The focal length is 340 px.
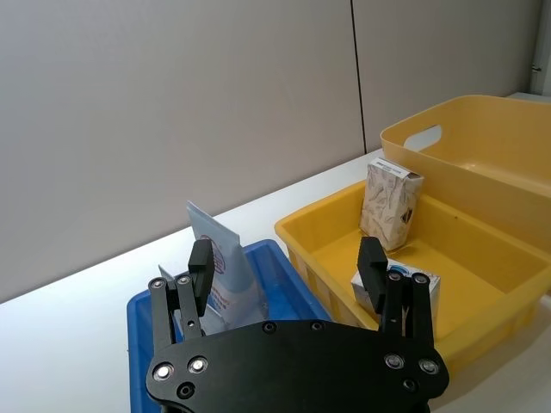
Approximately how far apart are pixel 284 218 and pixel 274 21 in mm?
290

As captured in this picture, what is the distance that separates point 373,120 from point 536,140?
30.1 cm

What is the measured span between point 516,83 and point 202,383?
1030 mm

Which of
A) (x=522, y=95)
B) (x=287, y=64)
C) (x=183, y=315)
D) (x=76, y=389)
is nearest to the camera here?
(x=183, y=315)

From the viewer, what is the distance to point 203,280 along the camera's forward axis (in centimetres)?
16.1

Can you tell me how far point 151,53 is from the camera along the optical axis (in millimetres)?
431

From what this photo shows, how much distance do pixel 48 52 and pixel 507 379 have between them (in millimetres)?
570

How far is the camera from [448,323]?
336mm

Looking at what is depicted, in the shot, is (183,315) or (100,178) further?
(100,178)

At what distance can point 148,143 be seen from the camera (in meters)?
0.481

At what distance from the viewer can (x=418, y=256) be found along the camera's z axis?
0.410 m

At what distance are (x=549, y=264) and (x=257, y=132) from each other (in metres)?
0.416

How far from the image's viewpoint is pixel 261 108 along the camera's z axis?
0.542m

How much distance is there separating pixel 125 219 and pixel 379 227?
0.371 meters

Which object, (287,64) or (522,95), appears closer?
(287,64)

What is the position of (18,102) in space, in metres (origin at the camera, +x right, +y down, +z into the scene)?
(-0.298, -0.122, 0.390)

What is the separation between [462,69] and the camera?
726 millimetres

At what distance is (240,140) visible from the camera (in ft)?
1.803

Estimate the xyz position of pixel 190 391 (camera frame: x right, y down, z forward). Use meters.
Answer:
(-0.026, 0.058, 0.106)

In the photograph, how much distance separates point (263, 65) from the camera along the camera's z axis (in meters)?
0.510

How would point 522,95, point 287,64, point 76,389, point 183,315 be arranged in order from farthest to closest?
point 522,95 → point 287,64 → point 76,389 → point 183,315

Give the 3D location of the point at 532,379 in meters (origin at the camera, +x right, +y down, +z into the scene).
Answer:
(0.222, 0.148, 0.289)

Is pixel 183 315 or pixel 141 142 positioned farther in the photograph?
pixel 141 142
